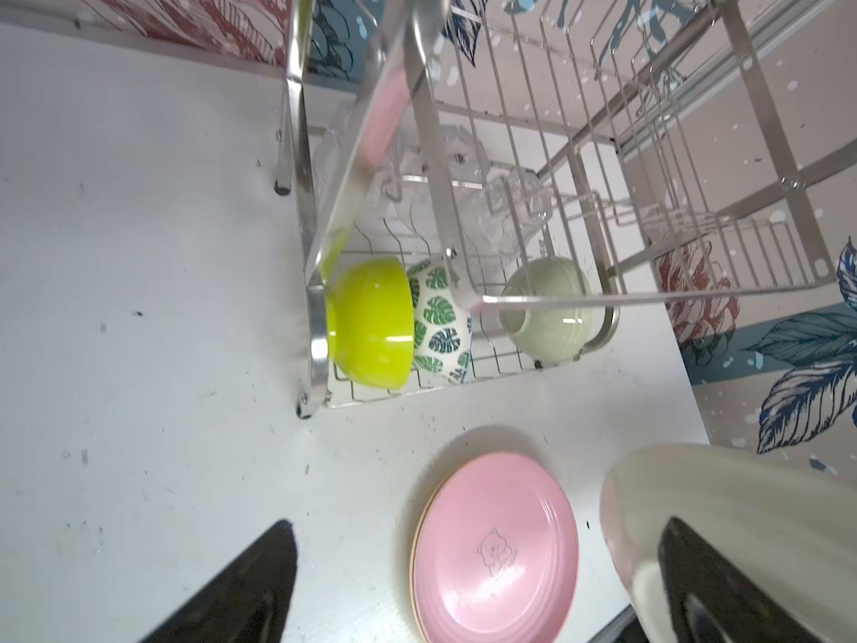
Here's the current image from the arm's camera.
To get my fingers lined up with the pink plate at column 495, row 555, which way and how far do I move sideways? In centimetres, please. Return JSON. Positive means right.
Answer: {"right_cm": 2.4}
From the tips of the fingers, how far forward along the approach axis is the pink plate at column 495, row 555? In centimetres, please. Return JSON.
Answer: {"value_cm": 20.2}
